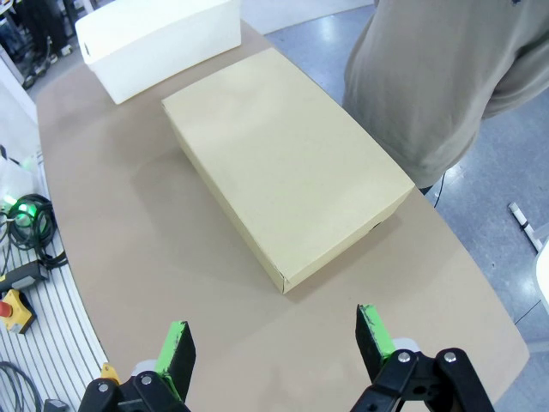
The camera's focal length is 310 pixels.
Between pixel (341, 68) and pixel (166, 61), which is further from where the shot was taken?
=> pixel (341, 68)
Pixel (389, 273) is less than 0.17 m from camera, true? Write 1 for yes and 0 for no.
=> 0
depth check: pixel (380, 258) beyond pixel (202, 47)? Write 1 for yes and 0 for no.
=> 0
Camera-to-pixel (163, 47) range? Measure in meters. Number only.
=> 0.531
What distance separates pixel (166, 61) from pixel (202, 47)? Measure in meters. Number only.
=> 0.079
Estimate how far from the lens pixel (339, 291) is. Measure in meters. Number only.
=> 0.430
